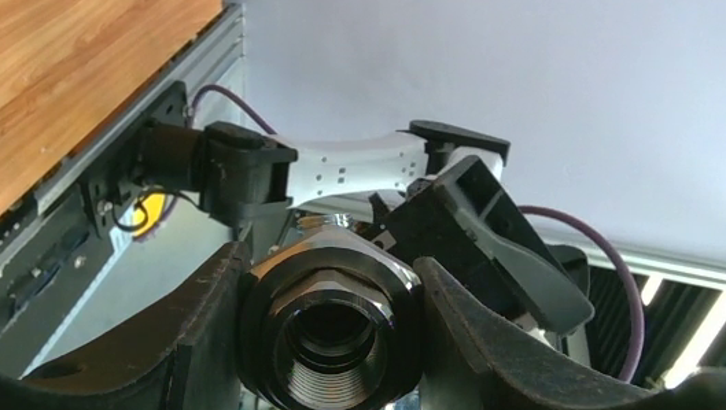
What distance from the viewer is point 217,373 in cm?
9.8

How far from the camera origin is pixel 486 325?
0.308 ft

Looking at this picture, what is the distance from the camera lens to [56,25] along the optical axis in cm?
41.3

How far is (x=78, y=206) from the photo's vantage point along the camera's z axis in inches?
19.17

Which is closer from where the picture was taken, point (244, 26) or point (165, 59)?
point (165, 59)

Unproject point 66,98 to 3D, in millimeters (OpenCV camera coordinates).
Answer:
(-229, -82, 441)

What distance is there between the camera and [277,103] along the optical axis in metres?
0.88

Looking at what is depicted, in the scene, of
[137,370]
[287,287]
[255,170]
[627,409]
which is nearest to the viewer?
[627,409]

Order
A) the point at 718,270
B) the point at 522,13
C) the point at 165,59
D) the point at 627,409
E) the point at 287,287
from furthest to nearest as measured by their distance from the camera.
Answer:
the point at 718,270
the point at 522,13
the point at 165,59
the point at 287,287
the point at 627,409

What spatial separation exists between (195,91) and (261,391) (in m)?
0.62

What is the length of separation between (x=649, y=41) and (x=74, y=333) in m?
0.72

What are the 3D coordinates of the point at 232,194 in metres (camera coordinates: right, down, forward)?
(-0.118, -0.010, 0.529)

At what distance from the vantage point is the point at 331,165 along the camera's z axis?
57.8 cm

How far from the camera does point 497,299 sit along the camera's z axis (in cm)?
31.8

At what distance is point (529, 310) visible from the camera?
30.0 cm

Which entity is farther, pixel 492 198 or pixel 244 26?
pixel 244 26

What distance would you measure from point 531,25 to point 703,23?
19.6 cm

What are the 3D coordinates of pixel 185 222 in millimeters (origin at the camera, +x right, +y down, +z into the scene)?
(-227, 23, 749)

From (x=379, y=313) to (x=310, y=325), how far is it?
0.02 metres

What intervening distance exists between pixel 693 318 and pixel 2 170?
3848 mm

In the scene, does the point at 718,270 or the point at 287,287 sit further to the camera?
the point at 718,270

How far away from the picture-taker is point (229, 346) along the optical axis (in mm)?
108

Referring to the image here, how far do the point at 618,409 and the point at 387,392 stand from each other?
0.256 ft
